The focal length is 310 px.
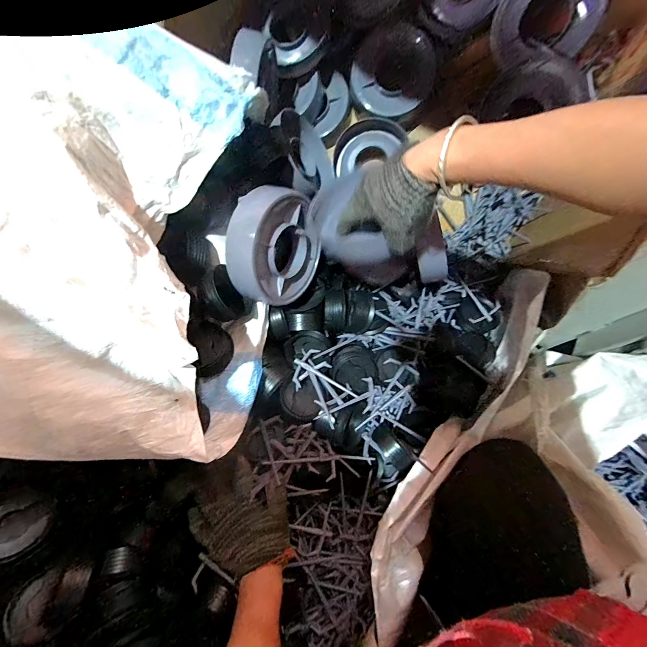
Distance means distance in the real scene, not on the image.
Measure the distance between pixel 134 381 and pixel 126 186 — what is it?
0.219m

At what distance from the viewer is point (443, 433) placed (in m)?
0.472

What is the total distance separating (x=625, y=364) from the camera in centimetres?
45.5

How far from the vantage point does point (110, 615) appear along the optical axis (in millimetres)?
382

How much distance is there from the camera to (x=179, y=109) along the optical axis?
0.346m

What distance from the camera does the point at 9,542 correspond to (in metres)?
0.373

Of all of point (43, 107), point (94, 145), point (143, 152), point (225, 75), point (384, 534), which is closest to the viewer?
point (43, 107)

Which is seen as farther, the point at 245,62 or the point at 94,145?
the point at 245,62

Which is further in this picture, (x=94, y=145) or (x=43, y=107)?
(x=94, y=145)

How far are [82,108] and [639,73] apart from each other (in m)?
0.735

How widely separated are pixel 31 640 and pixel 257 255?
0.504 meters

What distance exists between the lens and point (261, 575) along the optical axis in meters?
0.384

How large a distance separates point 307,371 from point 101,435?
10.66 inches

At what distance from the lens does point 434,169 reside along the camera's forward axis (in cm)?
26.7

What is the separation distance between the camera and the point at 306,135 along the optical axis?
2.031 ft

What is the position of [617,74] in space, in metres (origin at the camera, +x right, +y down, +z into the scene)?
(0.487, -0.411, 0.508)

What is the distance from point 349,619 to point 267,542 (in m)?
0.176

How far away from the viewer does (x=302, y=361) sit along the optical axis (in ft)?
1.604

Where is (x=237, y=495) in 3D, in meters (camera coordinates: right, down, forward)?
(-0.126, 0.251, 0.447)

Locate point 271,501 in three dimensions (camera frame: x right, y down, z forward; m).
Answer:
(-0.076, 0.257, 0.444)

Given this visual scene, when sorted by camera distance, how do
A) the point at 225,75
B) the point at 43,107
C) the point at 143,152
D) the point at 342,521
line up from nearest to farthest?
the point at 43,107, the point at 143,152, the point at 225,75, the point at 342,521

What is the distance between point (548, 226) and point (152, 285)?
558 millimetres

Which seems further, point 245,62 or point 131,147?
point 245,62
